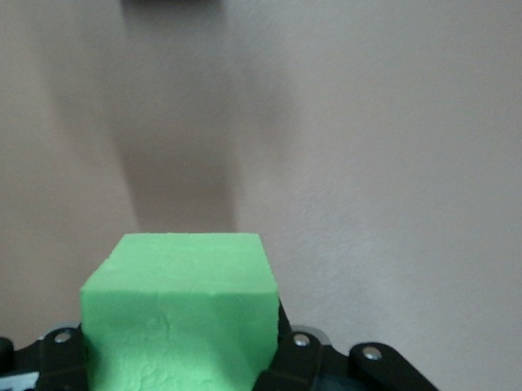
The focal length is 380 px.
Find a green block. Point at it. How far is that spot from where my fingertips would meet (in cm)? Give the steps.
Where the fingertips would meet: at (191, 316), depth ≈ 16.4 cm
Green block: at (179, 308), depth ≈ 10.7 cm
Ahead = object depth - fingertip depth = 10.7 - 16.4 = -5.7 cm
Right of the fingertips ≈ 0.0 cm
Down from the fingertips ≈ -2.4 cm
Distance = √(ahead² + right² + down²) = √((-5.7)² + 0.0² + (-2.4)²) = 6.2 cm
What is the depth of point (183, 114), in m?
0.229
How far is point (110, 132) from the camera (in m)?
0.237
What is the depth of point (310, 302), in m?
0.241
